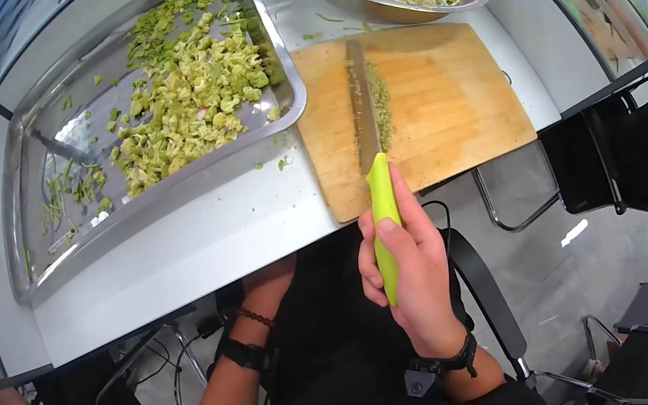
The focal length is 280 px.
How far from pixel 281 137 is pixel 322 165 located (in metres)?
0.064

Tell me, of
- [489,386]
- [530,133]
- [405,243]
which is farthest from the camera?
[530,133]

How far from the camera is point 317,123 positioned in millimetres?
304

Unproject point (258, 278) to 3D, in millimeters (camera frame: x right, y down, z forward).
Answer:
(-106, 118, 430)

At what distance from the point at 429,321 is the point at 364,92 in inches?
8.99

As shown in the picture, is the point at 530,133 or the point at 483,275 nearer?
the point at 530,133

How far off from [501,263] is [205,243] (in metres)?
1.227

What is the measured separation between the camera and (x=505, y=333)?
1.192 feet

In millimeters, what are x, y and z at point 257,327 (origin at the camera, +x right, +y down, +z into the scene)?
(-102, 175, 370)

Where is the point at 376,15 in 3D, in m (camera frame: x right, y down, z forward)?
(0.065, -0.283, 0.353)

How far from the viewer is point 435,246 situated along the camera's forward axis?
216 mm

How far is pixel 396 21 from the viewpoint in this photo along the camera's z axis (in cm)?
35.5

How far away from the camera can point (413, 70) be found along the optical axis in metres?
0.318

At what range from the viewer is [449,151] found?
30.1 cm

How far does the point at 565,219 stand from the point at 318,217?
1.473 meters

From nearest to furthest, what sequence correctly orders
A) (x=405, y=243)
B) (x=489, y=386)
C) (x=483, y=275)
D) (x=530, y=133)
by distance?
(x=405, y=243), (x=489, y=386), (x=530, y=133), (x=483, y=275)

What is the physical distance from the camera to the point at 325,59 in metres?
0.318

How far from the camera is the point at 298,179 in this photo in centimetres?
30.6

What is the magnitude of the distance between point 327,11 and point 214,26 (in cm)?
17.2

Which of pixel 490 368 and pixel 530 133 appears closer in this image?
pixel 490 368

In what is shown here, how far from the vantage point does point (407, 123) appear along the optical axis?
30.6 centimetres

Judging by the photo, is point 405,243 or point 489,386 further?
point 489,386

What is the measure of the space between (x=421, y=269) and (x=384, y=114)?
0.176 metres
